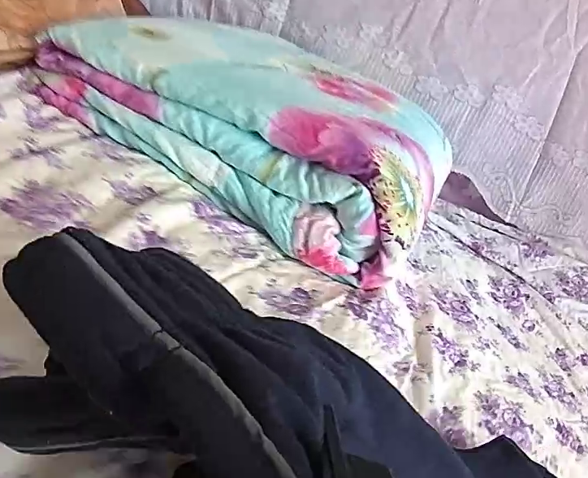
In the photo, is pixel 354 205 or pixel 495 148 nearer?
pixel 354 205

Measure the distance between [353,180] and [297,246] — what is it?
0.074 m

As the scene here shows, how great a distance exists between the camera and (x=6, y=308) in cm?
23.3

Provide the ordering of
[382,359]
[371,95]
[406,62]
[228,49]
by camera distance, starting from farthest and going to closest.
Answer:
1. [406,62]
2. [371,95]
3. [228,49]
4. [382,359]

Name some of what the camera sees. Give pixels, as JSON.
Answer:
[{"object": "dark navy fleece pants", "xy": [250, 366]}]

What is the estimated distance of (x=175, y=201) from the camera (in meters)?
0.399

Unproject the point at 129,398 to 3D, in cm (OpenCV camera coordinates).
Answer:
(-3.9, 3.7, 11.0)

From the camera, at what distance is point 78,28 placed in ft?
1.571

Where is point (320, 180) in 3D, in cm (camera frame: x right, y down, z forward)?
(2.2, -5.0, 42.5)

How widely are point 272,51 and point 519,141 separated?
1.349ft

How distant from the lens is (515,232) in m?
0.751

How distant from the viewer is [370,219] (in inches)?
16.39

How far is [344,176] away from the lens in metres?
0.424

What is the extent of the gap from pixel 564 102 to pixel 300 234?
1.807 feet

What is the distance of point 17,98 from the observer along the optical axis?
0.425 meters

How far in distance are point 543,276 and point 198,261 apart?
1.810 ft

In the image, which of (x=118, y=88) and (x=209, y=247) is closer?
(x=209, y=247)

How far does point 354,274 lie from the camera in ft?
1.432
